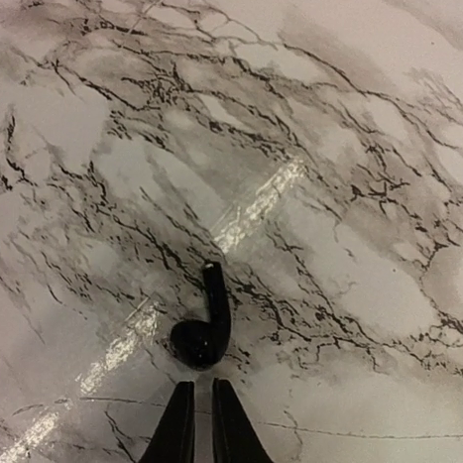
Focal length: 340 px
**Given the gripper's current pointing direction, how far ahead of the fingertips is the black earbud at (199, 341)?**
14 mm

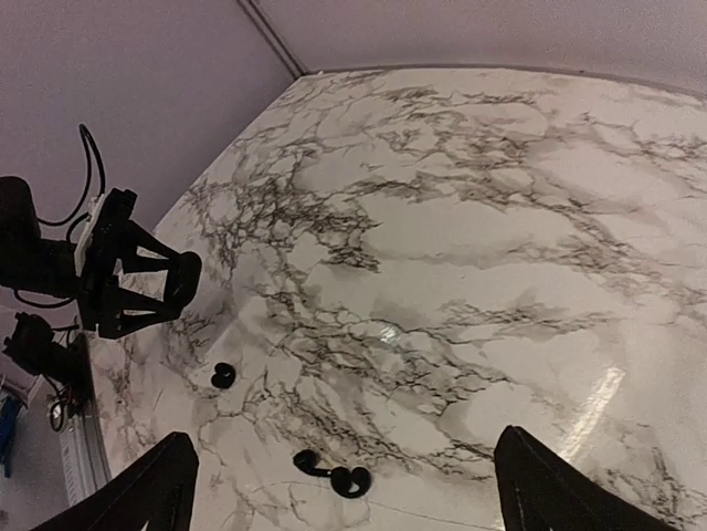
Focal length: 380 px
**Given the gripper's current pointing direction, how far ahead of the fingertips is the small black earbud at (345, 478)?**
81 mm

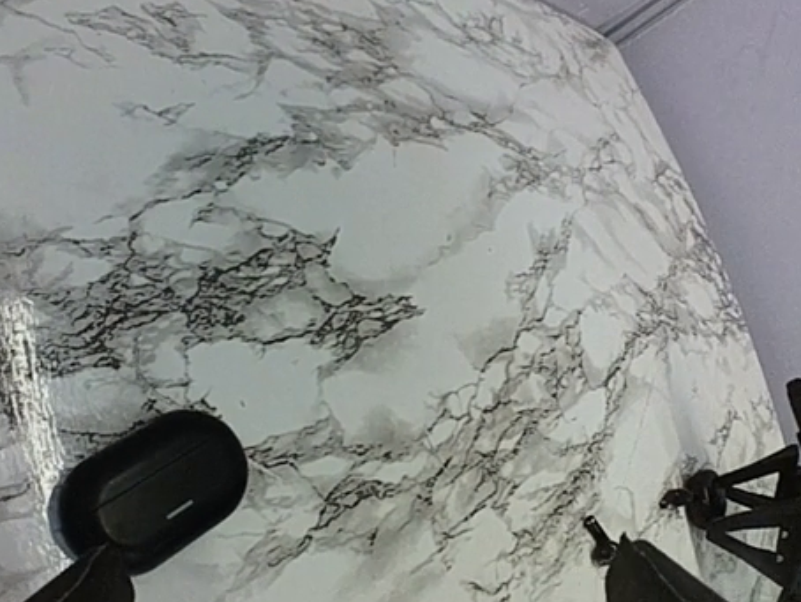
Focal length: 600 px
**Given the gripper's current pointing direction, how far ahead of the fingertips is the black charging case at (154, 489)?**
59 mm

